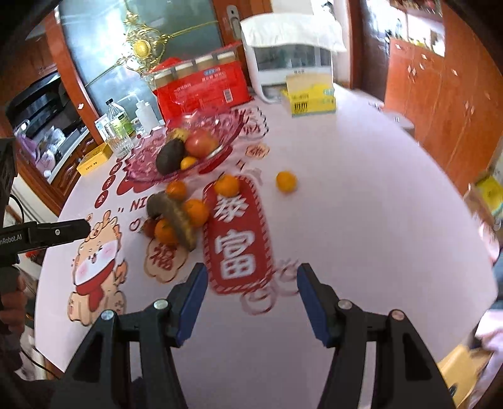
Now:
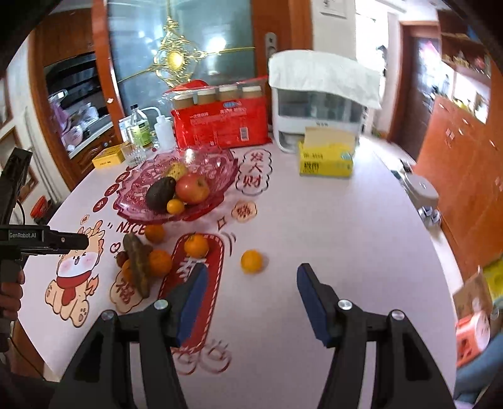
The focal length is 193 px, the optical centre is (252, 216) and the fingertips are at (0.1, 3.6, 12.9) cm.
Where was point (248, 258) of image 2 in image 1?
[283, 177]
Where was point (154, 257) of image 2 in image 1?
[189, 206]
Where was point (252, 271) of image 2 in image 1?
[290, 190]
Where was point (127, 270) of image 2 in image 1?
[163, 230]
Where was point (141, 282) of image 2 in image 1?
[185, 232]
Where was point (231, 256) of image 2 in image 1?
[263, 185]
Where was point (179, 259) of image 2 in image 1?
[212, 205]
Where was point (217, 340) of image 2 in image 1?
[285, 260]
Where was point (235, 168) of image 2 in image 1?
[239, 115]
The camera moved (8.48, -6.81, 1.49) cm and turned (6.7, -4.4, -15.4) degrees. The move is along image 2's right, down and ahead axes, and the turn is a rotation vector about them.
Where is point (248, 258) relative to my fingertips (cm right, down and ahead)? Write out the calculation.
In image 1: (283, 177)
Lens distortion: small
With the camera's turn undone = (283, 177) rotated by (-6.7, 4.4, 15.4) degrees = (304, 211)
Parallax in x = 304 - 248 = 56 px
Pixels from centre = 304 - 252 = 52 px
Depth = (focal length · move right - pixels from centre · move ahead) / parallax = (193 · 8.48 - 52 · 1.49) / 56 = (1636.64 - 77.48) / 56 = 1559.16 / 56 = 27.8 cm
Right of the camera = (x - centre x) · depth / focal length = (248 - 252) · 27.8 / 193 = -0.6 cm
Down from the camera = (y - centre y) · depth / focal length = (258 - 216) · 27.8 / 193 = 6.0 cm
From the fingertips = (right, down, depth) - fingertips = (-0.6, 6.0, 27.8) - (0.1, 3.6, 12.9) = (-0.7, 2.4, 14.9) cm
Between the fingers? no
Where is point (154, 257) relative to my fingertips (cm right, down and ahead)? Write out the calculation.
In image 1: (189, 206)
Lens distortion: too large to triangulate
Estimated depth ≈ 26.9 cm
Right of the camera ≈ -15.2 cm
Down from the camera ≈ 6.4 cm
From the fingertips = (right, down, depth) - fingertips = (-15.2, 6.4, 26.9) - (0.1, 3.6, 12.9) = (-15.3, 2.8, 14.0) cm
Between the fingers? no
